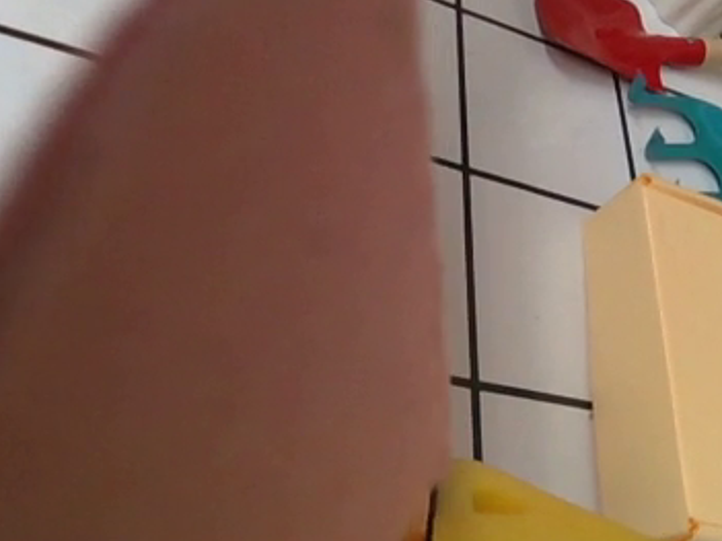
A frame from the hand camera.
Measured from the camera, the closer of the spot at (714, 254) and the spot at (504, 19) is the spot at (714, 254).
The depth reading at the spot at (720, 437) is 295 millimetres.
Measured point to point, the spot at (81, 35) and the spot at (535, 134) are 209 millimetres apart.
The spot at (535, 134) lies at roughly 388 millimetres from the camera.
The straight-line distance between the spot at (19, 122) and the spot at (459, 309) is 175 millimetres.
